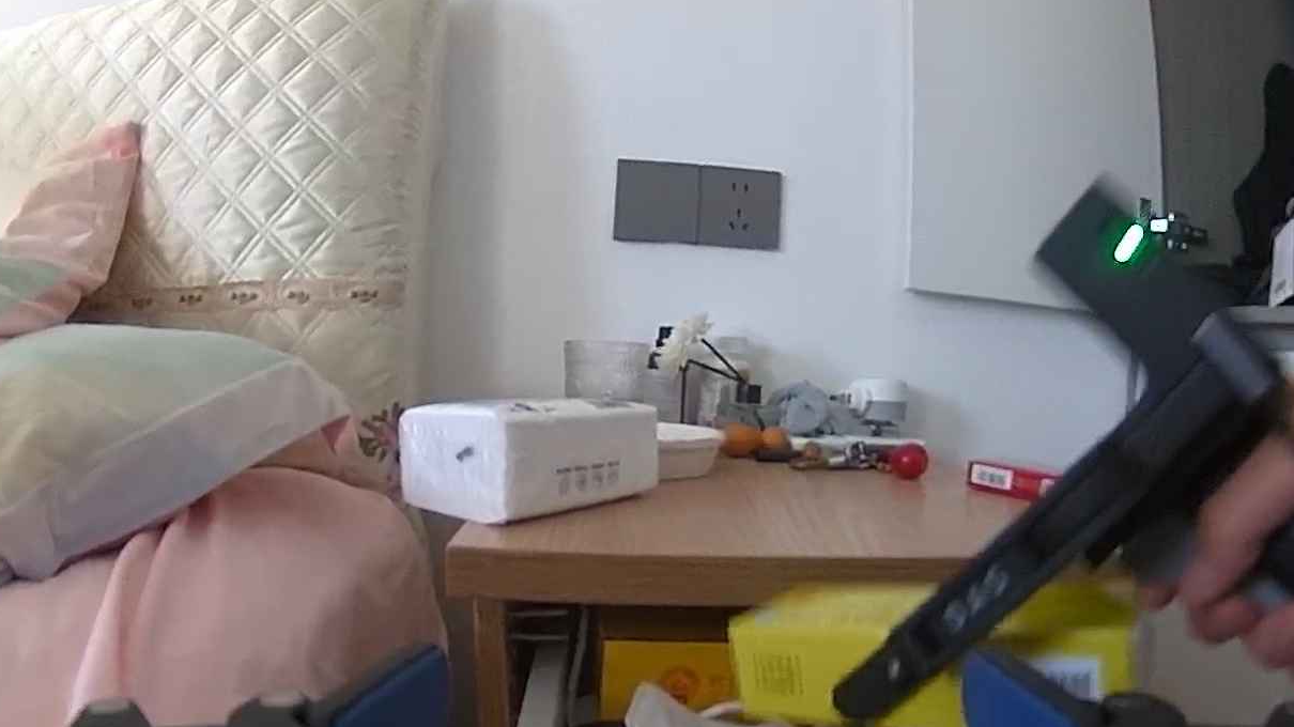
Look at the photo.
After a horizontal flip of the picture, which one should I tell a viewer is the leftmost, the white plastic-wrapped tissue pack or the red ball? The red ball.
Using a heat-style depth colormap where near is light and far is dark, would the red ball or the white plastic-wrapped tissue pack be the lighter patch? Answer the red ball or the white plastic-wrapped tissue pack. The white plastic-wrapped tissue pack.
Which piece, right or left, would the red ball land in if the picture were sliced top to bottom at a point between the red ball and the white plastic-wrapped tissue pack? Right.
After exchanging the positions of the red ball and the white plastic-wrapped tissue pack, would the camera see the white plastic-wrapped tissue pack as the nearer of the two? No.
